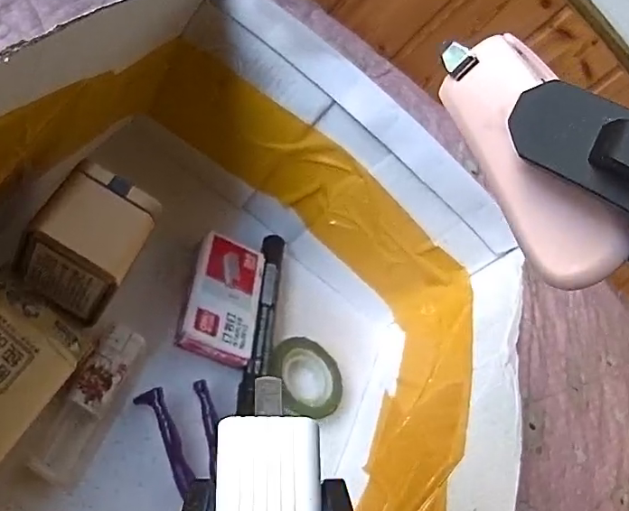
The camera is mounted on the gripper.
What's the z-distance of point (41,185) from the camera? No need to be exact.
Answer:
approx. 25 cm
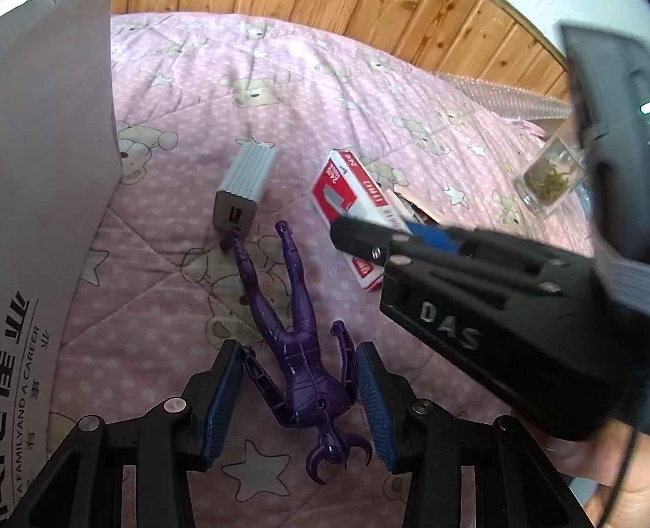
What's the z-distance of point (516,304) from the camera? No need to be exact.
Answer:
approx. 6 cm
